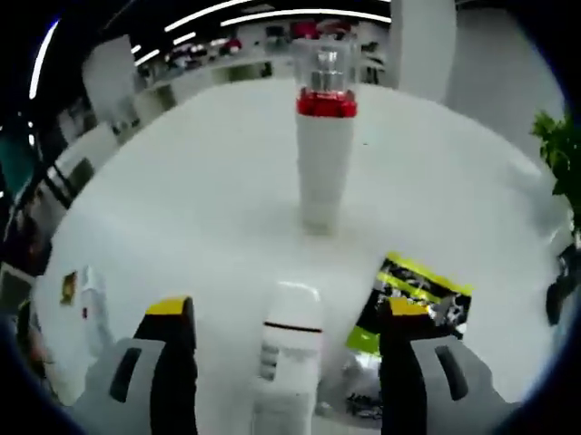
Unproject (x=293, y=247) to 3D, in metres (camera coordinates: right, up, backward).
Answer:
(0.004, -0.029, -0.182)

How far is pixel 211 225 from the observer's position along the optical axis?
20.5cm

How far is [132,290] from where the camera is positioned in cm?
15.4

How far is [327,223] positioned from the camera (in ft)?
0.608

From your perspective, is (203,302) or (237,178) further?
(237,178)

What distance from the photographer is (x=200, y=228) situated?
202mm

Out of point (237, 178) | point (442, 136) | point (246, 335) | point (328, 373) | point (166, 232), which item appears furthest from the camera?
point (442, 136)

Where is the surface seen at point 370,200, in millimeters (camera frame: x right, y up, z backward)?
(97, 19, -214)

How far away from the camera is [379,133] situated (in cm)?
31.9

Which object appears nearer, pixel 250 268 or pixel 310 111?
pixel 310 111

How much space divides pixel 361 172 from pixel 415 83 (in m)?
2.455

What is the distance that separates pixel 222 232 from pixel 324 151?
0.133 meters

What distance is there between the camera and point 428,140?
0.312 meters

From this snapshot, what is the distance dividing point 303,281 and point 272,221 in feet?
0.238

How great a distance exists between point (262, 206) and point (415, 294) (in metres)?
0.184

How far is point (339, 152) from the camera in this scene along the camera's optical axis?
0.132 metres

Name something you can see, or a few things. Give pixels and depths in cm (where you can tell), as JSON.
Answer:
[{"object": "white bottle", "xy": [289, 350]}, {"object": "desk", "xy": [182, 208], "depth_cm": 22.4}, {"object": "red-collared bottle", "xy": [324, 145], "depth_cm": 12.8}]

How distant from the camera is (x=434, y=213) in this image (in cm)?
19.5
